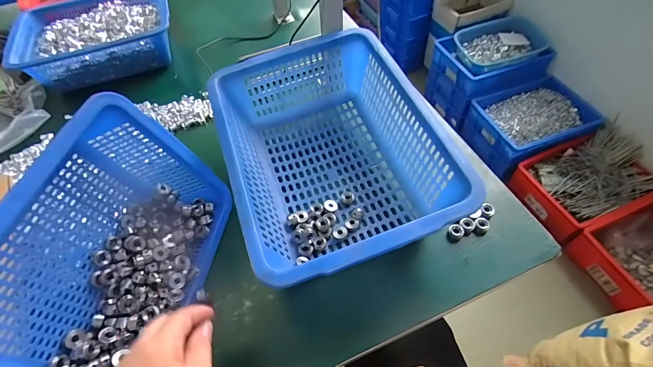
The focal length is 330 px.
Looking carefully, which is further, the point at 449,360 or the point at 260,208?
the point at 449,360

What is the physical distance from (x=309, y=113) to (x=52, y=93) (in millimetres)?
568

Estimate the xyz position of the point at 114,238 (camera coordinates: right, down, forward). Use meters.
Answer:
(-0.281, 0.073, 0.436)

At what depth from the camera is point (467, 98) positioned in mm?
1484

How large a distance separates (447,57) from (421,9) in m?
0.368

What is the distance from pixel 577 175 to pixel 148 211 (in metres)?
1.424

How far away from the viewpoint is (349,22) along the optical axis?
78.6 centimetres

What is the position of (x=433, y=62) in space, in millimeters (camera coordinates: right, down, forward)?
(536, -608, 1644)

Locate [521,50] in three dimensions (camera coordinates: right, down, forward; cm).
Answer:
(91.8, -62.6, 154.5)

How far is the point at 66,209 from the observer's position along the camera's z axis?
0.394m

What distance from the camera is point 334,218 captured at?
473 millimetres

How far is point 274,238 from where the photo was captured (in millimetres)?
412

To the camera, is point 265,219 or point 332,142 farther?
point 332,142

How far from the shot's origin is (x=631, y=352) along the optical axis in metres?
0.706

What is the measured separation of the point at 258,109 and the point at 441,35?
1.474 meters

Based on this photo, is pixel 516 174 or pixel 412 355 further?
pixel 516 174

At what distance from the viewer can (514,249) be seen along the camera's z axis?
43.6 centimetres

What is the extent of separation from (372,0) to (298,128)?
1.875 m

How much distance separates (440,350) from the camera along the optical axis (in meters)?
0.491

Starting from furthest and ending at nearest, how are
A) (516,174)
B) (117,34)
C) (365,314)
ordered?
(516,174) → (117,34) → (365,314)

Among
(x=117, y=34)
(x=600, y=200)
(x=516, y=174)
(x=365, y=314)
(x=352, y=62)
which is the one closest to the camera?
(x=365, y=314)

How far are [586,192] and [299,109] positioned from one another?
1.143 metres

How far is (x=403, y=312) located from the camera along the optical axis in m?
0.445
